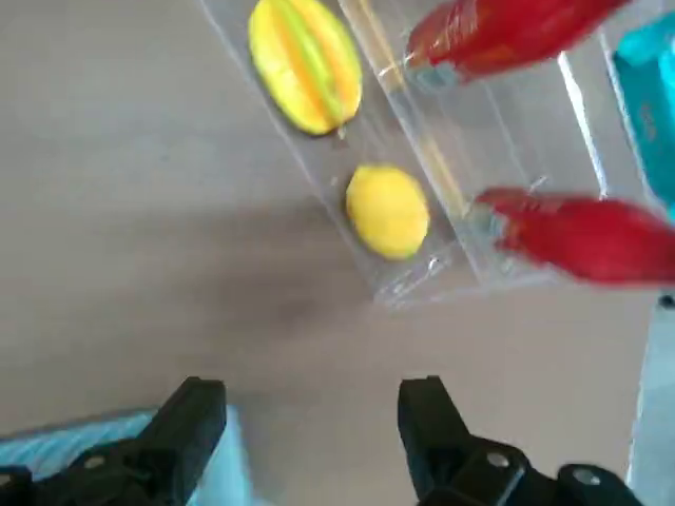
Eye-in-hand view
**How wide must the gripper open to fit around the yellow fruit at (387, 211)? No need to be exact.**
7 centimetres

